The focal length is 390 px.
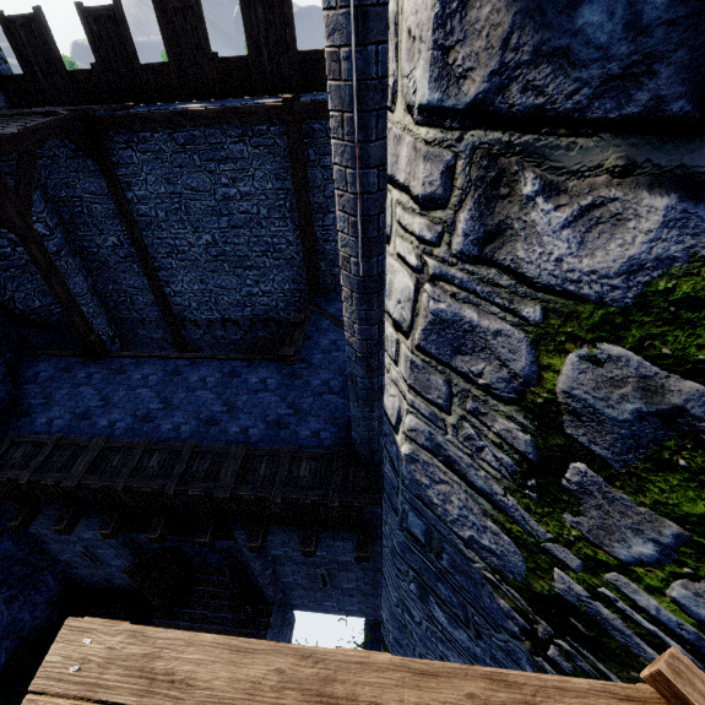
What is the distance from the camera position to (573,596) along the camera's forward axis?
2.80 meters

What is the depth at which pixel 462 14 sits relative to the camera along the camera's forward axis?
1.70 metres

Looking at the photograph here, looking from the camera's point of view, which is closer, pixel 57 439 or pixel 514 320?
pixel 514 320

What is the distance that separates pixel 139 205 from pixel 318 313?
5869 millimetres

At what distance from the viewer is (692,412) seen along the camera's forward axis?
1691 millimetres

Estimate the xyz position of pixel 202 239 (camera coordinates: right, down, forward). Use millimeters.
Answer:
(-4413, -3303, 11448)

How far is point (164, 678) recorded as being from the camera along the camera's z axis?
1.72 meters

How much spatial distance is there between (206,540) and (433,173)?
735 cm

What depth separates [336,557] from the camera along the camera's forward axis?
819 centimetres

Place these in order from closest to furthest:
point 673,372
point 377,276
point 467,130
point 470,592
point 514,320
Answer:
point 673,372, point 467,130, point 514,320, point 470,592, point 377,276

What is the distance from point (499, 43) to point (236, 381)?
847cm

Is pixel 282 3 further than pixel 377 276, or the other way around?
pixel 282 3

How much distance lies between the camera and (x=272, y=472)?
7195 mm

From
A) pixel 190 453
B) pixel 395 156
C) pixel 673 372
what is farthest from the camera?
pixel 190 453

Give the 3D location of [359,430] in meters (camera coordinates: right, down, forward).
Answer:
(0.12, 1.36, 6.77)

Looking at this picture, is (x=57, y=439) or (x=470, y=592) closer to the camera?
(x=470, y=592)

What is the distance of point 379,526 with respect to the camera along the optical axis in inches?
282

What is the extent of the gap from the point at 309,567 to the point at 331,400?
3.81m

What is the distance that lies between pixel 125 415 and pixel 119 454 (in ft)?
3.68

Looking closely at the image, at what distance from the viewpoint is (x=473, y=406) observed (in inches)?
107

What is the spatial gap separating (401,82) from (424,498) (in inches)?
134

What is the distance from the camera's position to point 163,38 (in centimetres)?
930

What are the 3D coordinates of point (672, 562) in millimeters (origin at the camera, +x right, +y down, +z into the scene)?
(1649, 1086, 2067)
